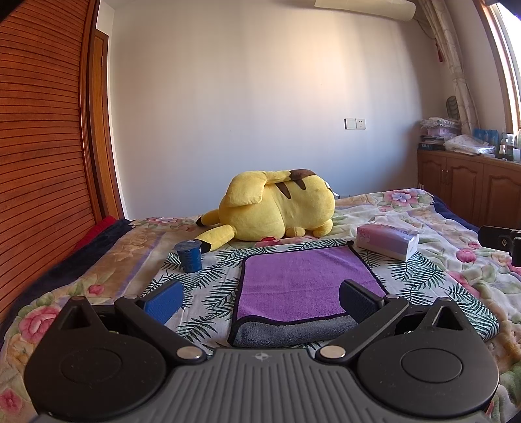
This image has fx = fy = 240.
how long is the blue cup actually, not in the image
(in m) It measures roughly 0.080 meters.
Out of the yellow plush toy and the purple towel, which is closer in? The purple towel, it seems.
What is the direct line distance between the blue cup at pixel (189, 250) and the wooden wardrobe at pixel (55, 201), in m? The distance is about 0.526 meters.
